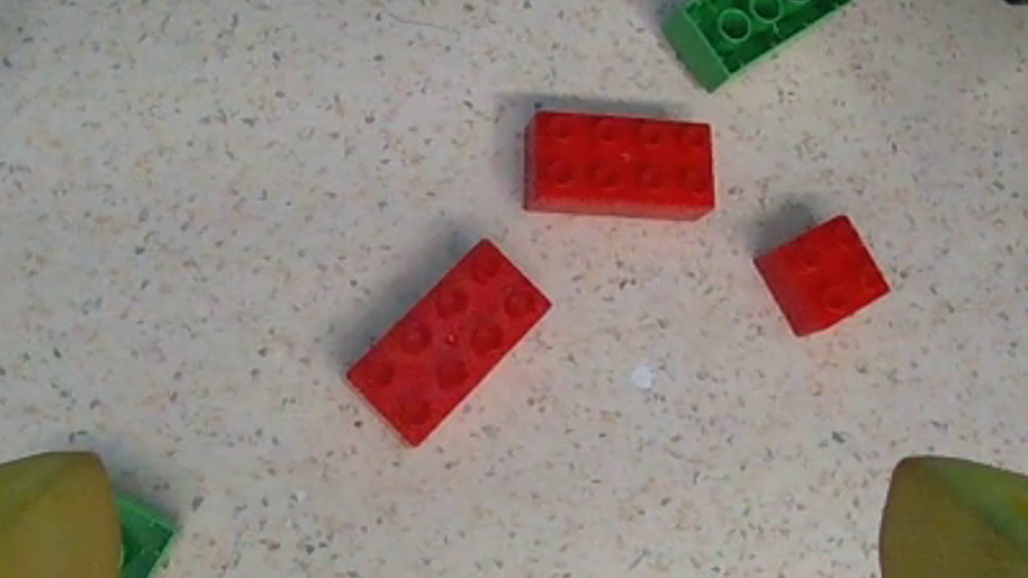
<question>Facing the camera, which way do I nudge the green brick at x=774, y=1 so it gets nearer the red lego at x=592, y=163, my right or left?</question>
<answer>Right.</answer>
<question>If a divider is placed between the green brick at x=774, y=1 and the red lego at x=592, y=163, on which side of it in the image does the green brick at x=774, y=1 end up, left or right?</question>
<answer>Right.</answer>
